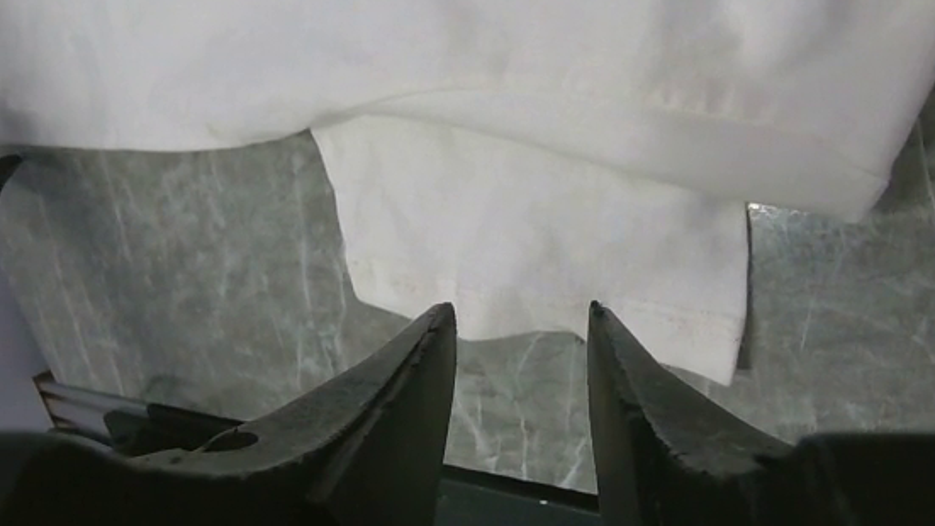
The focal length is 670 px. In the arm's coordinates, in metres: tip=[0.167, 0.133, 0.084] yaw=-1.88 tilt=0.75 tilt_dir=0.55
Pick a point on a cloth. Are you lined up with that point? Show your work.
Cloth: pixel (720, 17)
Going straight down, the gripper lands at: (673, 217)
Offset right in the picture ≈ 0.009 m
Offset up in the picture ≈ 0.060 m
Picture right, in the arm's axes = (cos(yaw), sin(yaw)) = (cos(-1.88), sin(-1.88)) = (-0.304, -0.953)
Picture up, in the arm's axes = (-sin(yaw), cos(yaw)) = (0.953, -0.304)
Move = offset right × picture right + offset up × picture up = 0.009 × (-0.304, -0.953) + 0.060 × (0.953, -0.304) = (0.054, -0.027) m
Goal = tip + move = (0.167, 0.133) + (0.054, -0.027) = (0.221, 0.106) m
Distance to move = √(0.054² + (-0.027)²) = 0.060 m
Lined up (within 0.02 m)? 0.060 ≥ 0.02, so no
